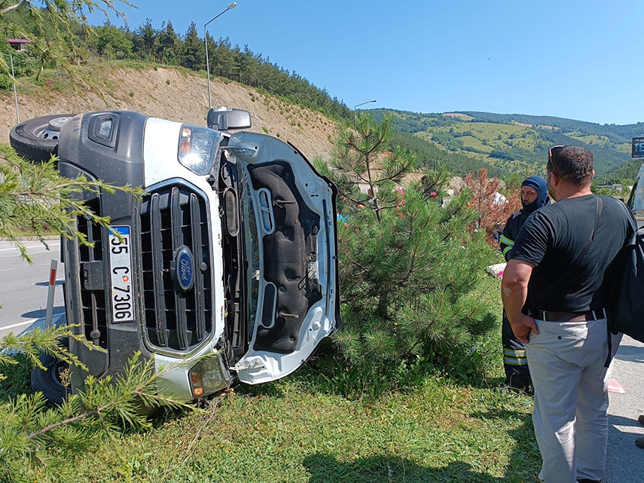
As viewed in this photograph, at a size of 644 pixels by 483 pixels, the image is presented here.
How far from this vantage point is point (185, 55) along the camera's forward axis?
62.9 meters

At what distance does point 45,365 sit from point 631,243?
4.37 metres

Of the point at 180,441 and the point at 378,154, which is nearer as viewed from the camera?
the point at 180,441

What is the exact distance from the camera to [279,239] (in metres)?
3.79

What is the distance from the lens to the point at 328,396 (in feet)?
12.7

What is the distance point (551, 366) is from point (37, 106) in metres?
39.9

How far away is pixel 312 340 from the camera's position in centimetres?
371

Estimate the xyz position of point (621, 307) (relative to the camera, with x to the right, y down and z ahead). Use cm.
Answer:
(165, 36, 244)

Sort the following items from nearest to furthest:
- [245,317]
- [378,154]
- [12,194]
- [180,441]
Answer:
[12,194]
[180,441]
[245,317]
[378,154]

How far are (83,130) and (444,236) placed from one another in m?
3.14

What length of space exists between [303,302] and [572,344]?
203cm

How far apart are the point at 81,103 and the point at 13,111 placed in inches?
251

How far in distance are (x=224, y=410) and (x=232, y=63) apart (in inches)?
2688

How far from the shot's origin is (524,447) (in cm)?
317

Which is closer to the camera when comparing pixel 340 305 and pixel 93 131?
pixel 93 131

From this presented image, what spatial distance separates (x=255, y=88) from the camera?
6519 centimetres

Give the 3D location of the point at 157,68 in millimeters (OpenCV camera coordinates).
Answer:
(-18964, -19924, 50895)

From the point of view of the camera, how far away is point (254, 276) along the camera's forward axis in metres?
3.85

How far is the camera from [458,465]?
294 cm

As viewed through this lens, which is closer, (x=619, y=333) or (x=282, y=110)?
(x=619, y=333)

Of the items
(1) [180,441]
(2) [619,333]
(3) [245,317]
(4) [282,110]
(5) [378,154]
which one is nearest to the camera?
(2) [619,333]

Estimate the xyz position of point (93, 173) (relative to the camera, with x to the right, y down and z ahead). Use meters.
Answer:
(-1.47, -0.44, 2.84)

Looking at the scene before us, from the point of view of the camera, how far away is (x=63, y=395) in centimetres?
335
